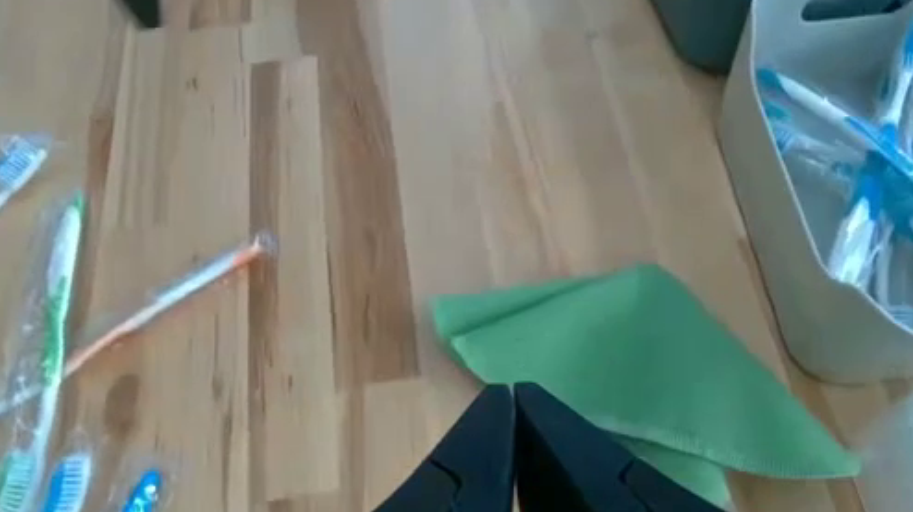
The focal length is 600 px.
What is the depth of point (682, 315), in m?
0.294
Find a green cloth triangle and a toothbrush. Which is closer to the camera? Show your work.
Green cloth triangle: at (608, 337), depth ≈ 29.3 cm
Toothbrush: at (26, 154), depth ≈ 36.6 cm
Comparison: 29.3 < 36.6
Closer: green cloth triangle
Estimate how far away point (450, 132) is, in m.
0.361
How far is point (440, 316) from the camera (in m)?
0.300
